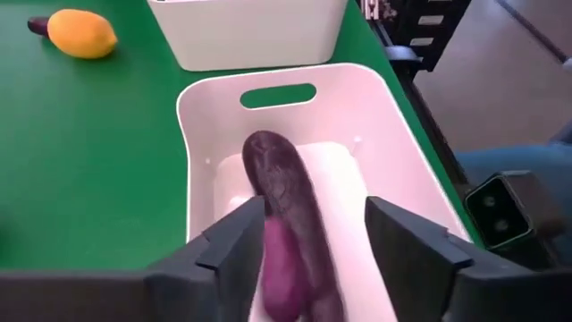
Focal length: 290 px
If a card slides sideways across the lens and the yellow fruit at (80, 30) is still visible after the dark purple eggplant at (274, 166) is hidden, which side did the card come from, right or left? Right.
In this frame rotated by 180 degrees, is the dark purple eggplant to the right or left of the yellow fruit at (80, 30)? Left.
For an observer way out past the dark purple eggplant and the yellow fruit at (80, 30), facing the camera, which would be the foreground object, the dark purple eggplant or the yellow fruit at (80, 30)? The yellow fruit.
